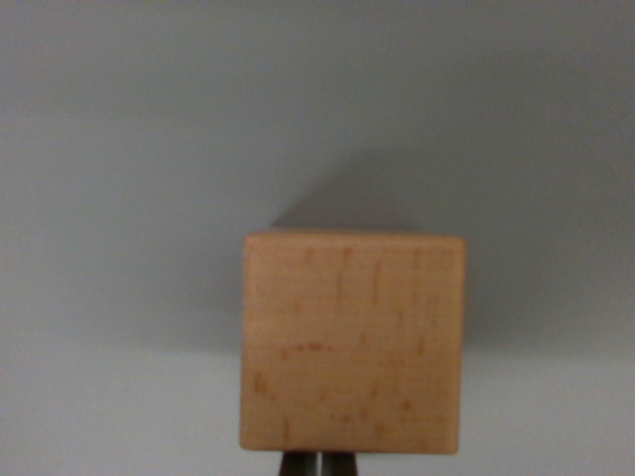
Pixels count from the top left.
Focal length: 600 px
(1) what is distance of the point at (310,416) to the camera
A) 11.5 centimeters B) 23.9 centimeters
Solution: A
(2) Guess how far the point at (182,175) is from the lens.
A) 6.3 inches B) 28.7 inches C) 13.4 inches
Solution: A
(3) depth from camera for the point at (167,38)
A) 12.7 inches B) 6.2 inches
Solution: B
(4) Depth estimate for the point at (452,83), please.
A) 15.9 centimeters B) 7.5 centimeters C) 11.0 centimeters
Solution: A
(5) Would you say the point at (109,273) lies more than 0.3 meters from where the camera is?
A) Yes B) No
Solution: B
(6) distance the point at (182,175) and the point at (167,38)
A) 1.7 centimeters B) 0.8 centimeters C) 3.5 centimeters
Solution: C
